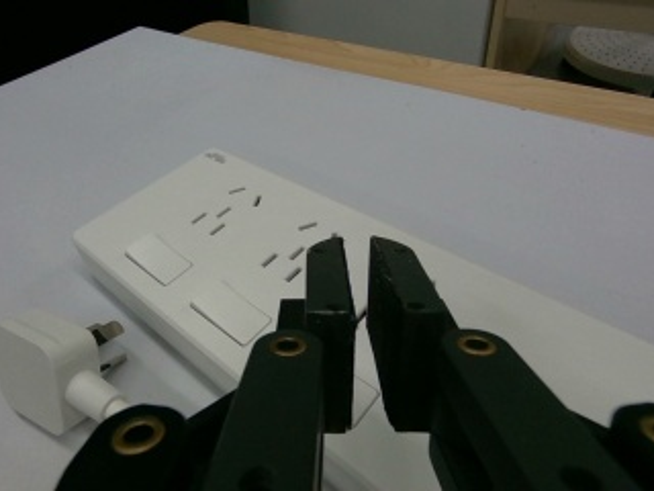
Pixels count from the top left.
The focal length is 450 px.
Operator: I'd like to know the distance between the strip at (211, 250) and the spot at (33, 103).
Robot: Straight-line distance, the strip at (211, 250) to the spot at (33, 103): 28.7 cm.
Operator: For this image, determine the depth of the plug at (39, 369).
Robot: The plug at (39, 369) sits 13.7 cm from the camera.
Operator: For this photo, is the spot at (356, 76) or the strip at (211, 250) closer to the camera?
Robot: Of the spot at (356, 76) and the strip at (211, 250), the camera is closer to the strip at (211, 250).
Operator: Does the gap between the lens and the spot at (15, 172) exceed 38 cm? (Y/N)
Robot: N
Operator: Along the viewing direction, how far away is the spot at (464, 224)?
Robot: Seen from the camera, the spot at (464, 224) lies at a depth of 21.4 cm.
